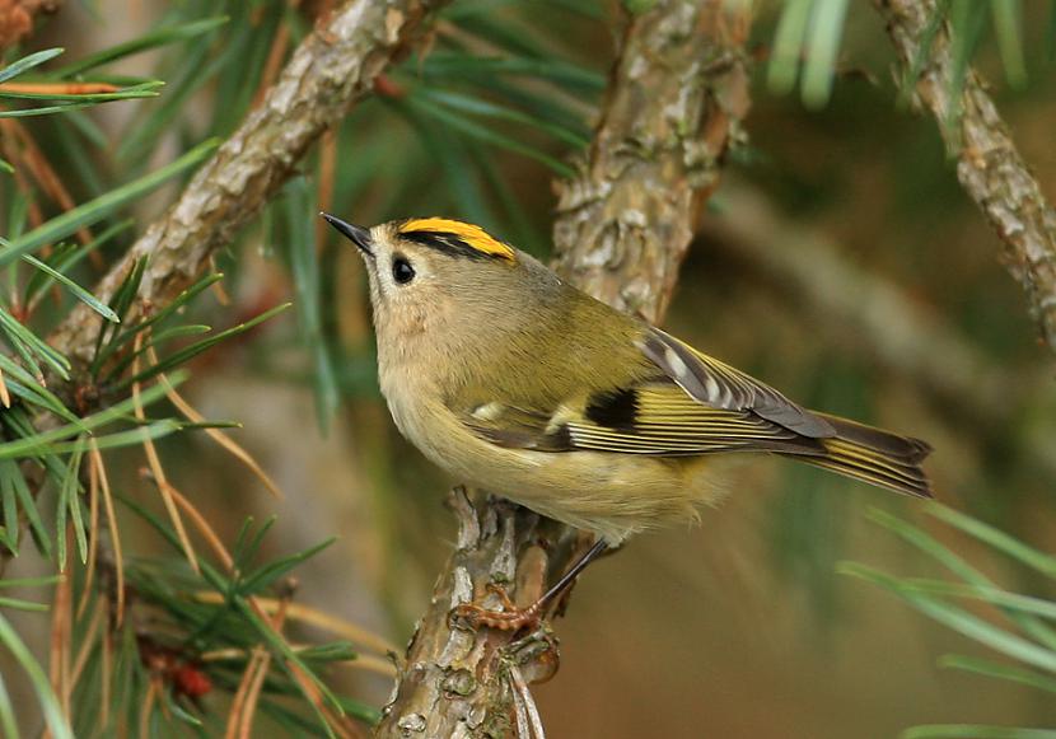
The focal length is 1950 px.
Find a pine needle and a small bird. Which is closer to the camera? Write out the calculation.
Pine needle: at (158, 468), depth ≈ 22.2 cm
Small bird: at (576, 392), depth ≈ 27.9 cm
Comparison: 22.2 < 27.9
Answer: pine needle
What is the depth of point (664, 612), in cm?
36.2
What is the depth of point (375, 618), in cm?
32.0
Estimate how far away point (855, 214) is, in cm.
34.3
